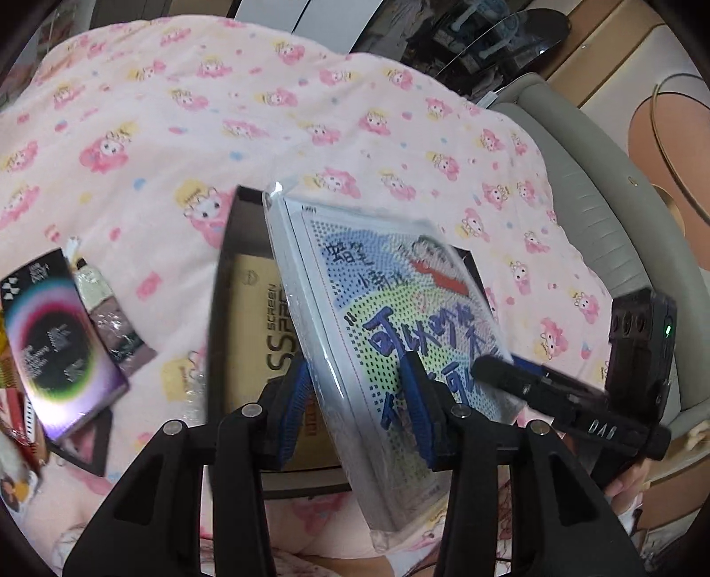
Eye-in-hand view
what is distance of the spot at <334, 146> to the camera
Give it in inches. Roughly is fine.
Answer:
~19 inches
From the camera's point of view, which is nearer: the spot at <340, 262> or the spot at <463, 449>?
Answer:
The spot at <463, 449>
Quick one: the spot at <330, 149> nearer the lens than the spot at <339, 523>? Reply YES or NO.
Answer:
NO
what is distance of the spot at <490, 267> to the camera
Give it in inches. Roughly is fine.
Answer:
~19 inches
the depth at the spot at <317, 69>, in inches? Roughly is fine.
Answer:
~21 inches
how far between the spot at <490, 267> and the spot at <463, 449>
Give it in inches. Roughly is fine.
Answer:
~20 inches
